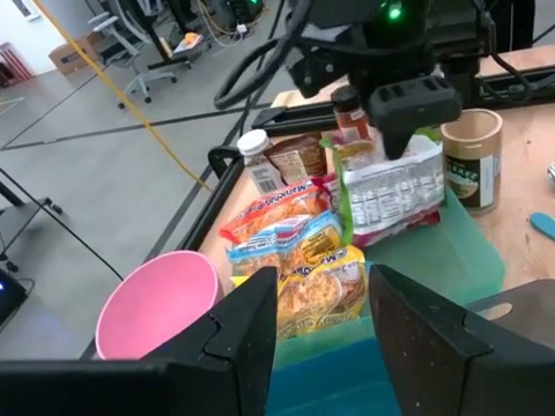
Operator: which direction should the gripper slide sideways so it gets closer to the pink bowl located at (168, 292)?
Robot: left
Operator: Is the end effector offset to the left relative to the white lid? Answer yes or no.
Robot: no
Operator: On the screen, to get to the pink bowl located at (168, 292), which vertical direction does the white lid need to take?
Robot: down
